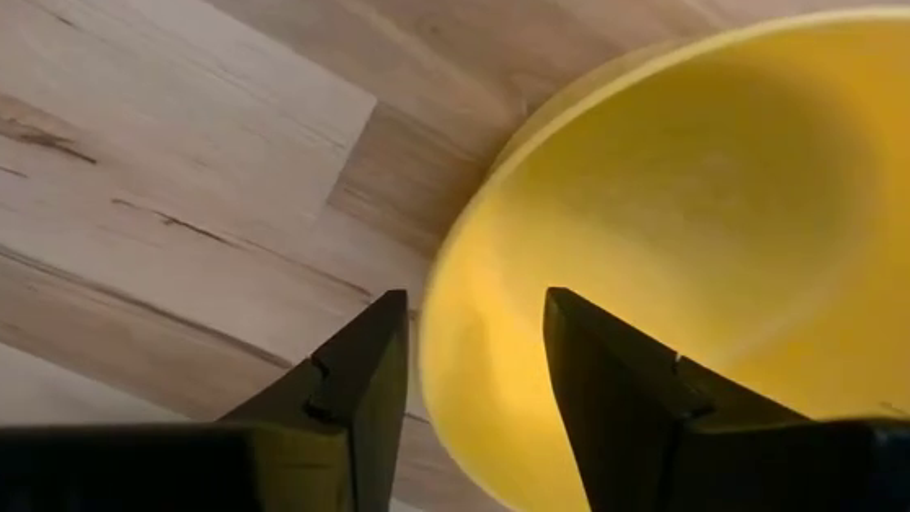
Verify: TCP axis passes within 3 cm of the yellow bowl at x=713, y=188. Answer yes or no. No
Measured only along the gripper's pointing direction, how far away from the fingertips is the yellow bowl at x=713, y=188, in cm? 2.9
